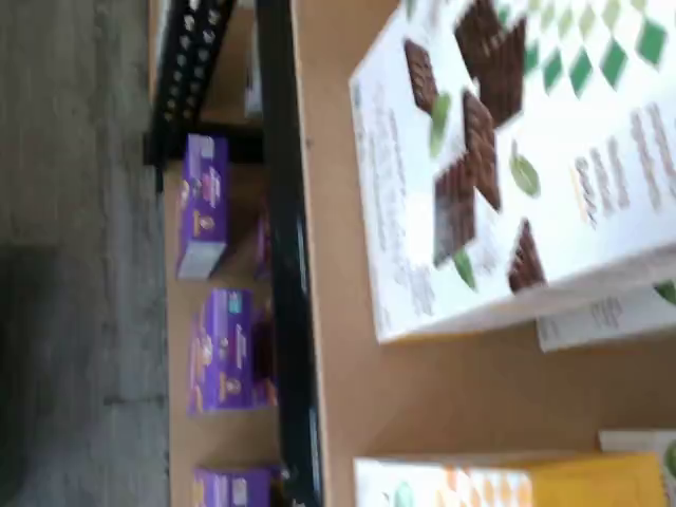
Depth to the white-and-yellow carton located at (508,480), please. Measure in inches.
6.9 in
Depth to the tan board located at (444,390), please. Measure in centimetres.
31.1 cm
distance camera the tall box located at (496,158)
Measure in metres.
0.211 m
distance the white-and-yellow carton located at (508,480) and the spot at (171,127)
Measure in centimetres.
83.9 cm
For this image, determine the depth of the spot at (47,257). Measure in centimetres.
96.3 cm
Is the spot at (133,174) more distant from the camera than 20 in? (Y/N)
Y
